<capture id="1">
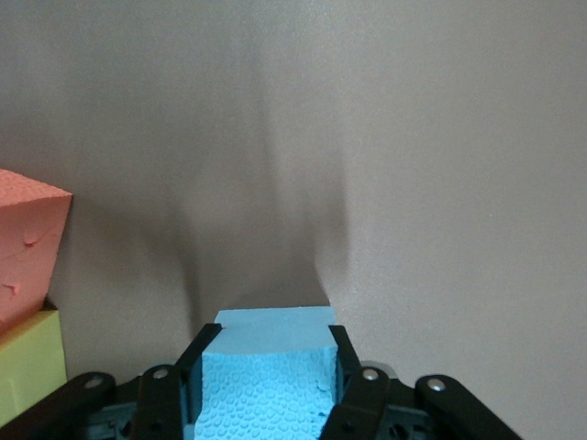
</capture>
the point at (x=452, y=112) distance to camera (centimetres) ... 17.6
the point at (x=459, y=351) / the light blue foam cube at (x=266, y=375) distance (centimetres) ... 12.6
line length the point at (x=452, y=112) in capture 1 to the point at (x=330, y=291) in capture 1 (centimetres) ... 11.0
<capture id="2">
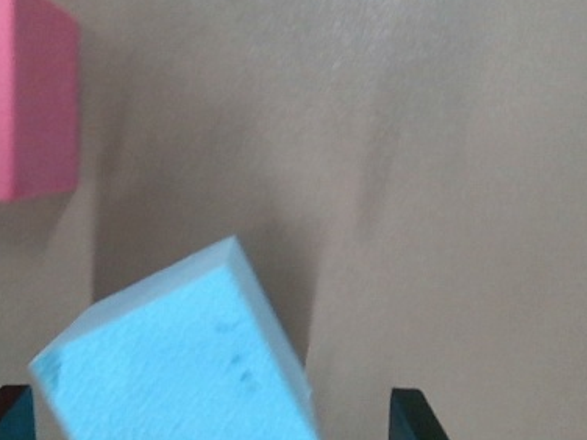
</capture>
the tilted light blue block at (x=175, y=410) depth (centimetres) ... 15.9
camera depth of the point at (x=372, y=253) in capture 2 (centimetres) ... 22.4
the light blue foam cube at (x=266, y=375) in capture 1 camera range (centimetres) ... 13.0
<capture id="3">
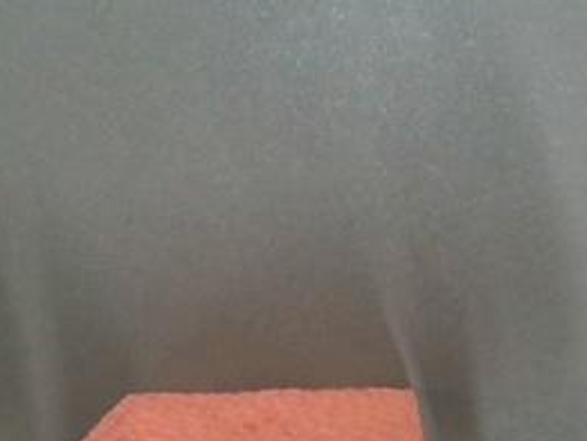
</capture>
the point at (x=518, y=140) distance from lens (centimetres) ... 17.6
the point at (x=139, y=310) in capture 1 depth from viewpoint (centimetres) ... 18.1
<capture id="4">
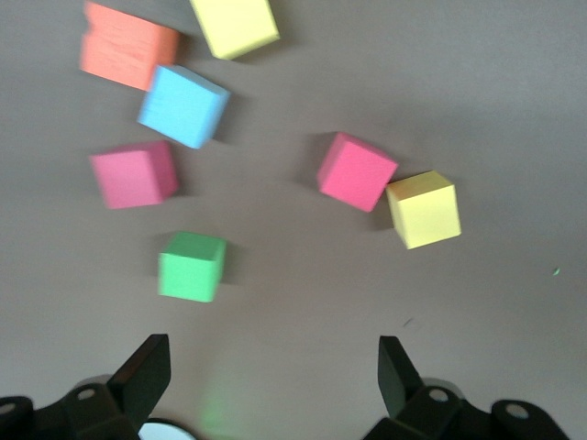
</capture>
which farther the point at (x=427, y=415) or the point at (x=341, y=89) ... point at (x=341, y=89)
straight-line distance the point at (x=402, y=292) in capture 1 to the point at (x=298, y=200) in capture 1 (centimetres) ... 7.5
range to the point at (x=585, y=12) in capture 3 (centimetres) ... 17.4
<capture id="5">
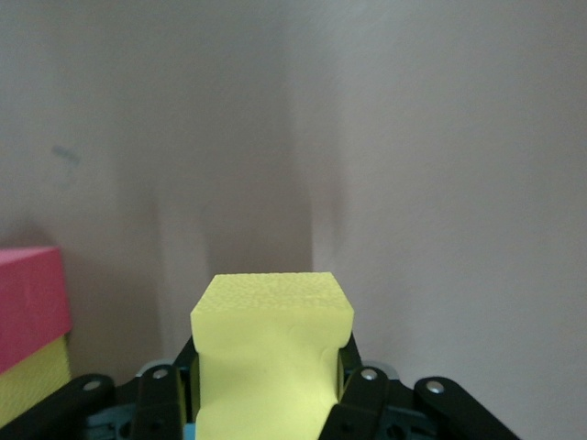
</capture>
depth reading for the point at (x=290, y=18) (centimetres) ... 21.6
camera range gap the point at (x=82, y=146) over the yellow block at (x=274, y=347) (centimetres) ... 9.9
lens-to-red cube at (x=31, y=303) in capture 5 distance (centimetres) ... 21.8
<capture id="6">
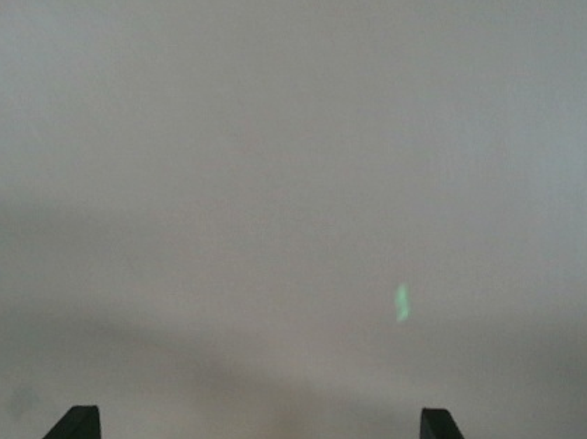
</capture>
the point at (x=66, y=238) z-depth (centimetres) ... 28.6
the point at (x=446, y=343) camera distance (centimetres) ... 29.9
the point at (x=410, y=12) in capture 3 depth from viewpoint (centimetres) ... 17.6
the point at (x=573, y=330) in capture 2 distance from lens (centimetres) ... 23.3
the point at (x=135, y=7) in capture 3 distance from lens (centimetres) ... 18.0
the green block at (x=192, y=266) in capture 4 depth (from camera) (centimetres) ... 42.0
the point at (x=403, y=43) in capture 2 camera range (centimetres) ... 21.5
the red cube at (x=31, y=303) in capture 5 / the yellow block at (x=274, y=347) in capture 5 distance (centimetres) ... 17.8
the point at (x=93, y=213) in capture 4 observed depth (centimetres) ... 45.7
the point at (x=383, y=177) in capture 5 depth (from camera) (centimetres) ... 22.6
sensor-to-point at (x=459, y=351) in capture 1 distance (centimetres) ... 20.0
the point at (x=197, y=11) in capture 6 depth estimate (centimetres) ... 28.1
